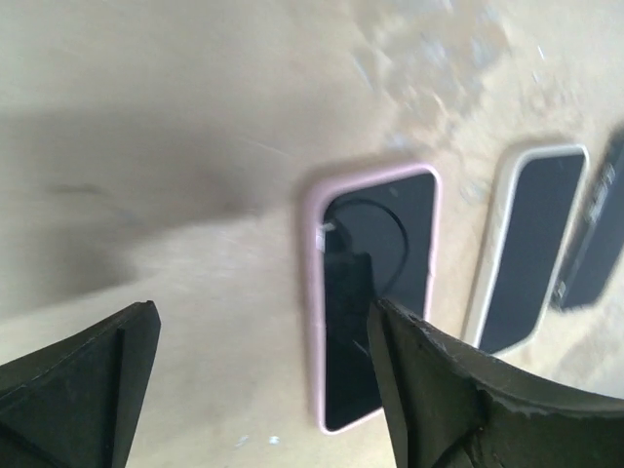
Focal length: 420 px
In terms of distance to the camera, which is greater: the cream-white case at 530,244 or the flat black slab at 613,214?
The flat black slab.
What's the camera's distance to the point at 24,222?
About 12.8 cm.
Does the point at 487,70 sit beyond the 33 cm mark from the camera?
Nope.
